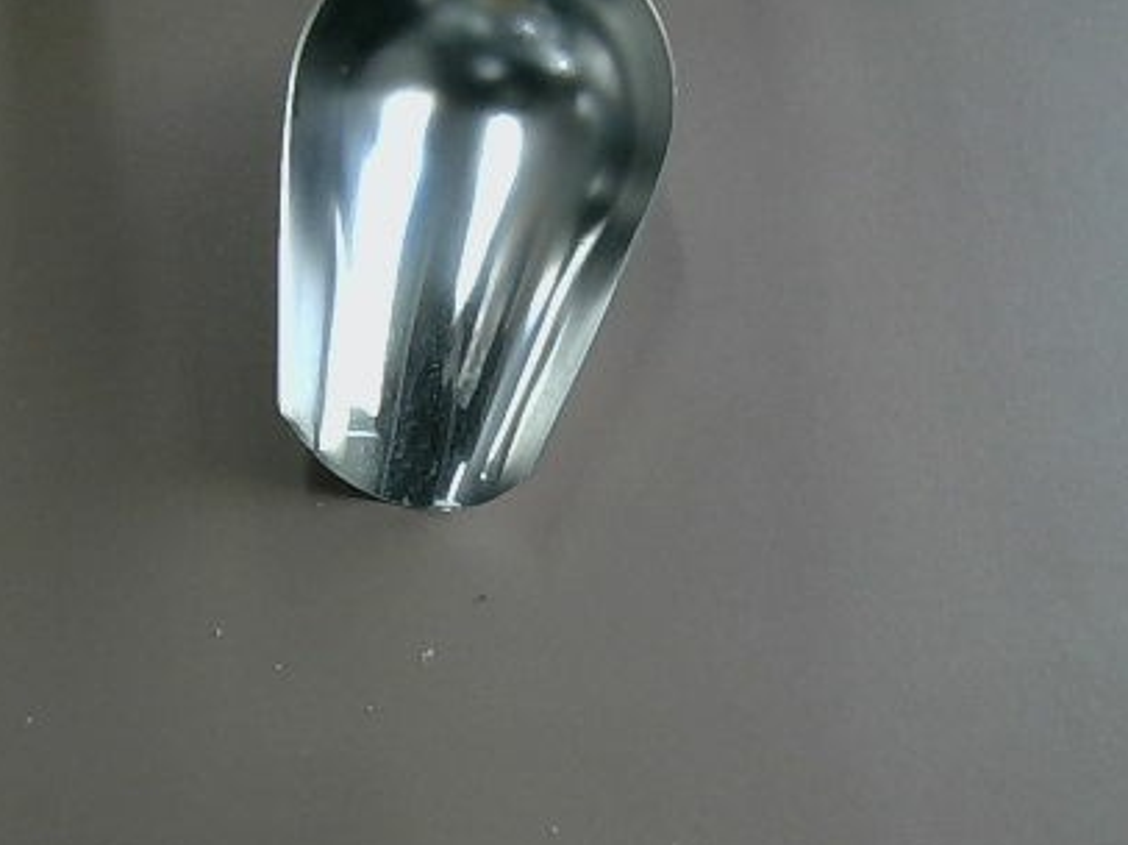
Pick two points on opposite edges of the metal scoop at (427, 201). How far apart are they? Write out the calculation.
Actual size: about 9.0 cm
Edges: (280, 187), (637, 222)
Apparent size = sqrt((637 - 280)^2 + (222 - 187)^2) = 359 px
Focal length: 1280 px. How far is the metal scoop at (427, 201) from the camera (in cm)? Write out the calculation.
Distance from the camera = focal length * actual size / apparent size = 1280 * 9.0 / 359 = 32.1 cm
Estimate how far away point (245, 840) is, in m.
0.336
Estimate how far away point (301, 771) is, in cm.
33.8
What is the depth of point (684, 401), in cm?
35.1
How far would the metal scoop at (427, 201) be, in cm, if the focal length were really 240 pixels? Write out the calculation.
Distance from the camera = focal length * actual size / apparent size = 240 * 9.0 / 359 = 6.0 cm
